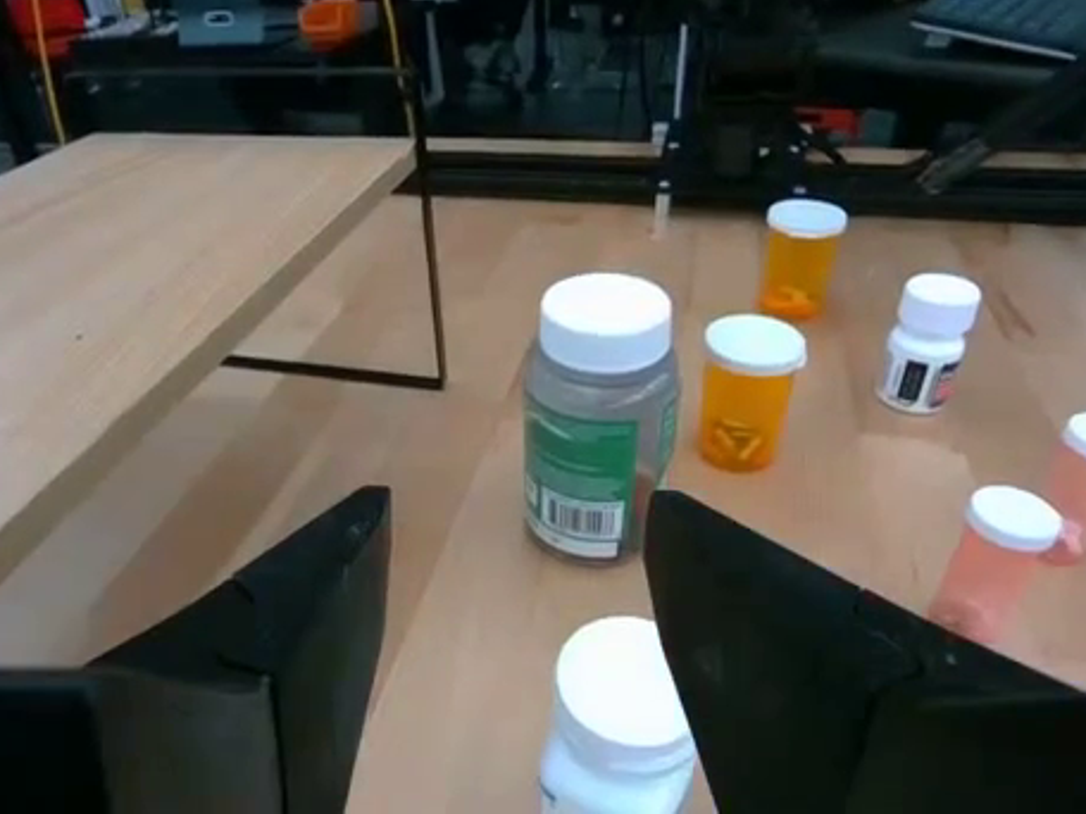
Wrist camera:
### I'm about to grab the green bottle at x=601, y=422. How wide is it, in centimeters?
6.1 cm.

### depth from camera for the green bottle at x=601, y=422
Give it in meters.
0.302 m.

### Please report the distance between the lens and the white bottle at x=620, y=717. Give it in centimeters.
19.5 cm.

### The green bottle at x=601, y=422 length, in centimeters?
12.6 cm.

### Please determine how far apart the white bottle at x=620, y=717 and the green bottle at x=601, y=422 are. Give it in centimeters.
13.0 cm.

